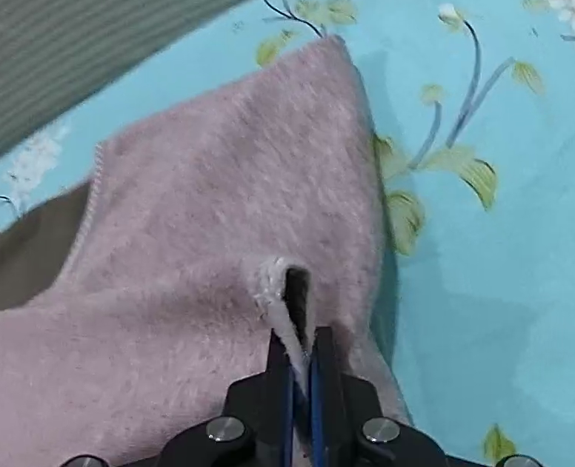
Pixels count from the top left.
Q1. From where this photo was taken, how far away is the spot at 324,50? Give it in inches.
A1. 7.2 inches

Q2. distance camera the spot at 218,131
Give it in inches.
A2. 7.5 inches

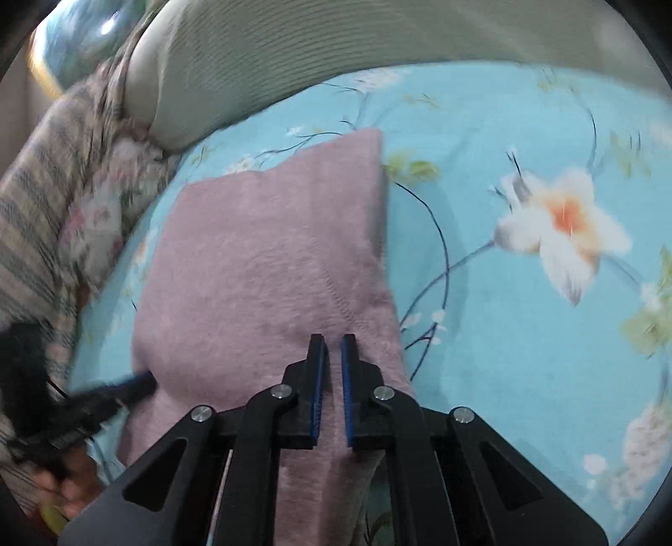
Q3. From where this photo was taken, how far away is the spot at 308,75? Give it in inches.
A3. 12.2 inches

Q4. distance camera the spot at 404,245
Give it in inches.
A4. 6.3 inches

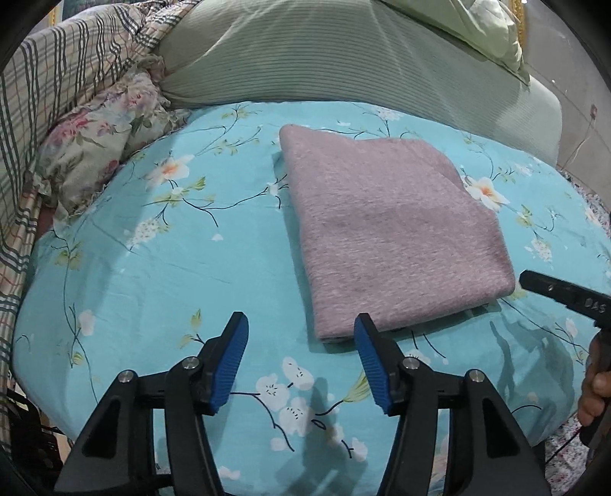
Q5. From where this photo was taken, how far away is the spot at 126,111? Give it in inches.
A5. 12.9 inches

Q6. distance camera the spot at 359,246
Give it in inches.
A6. 7.9 inches

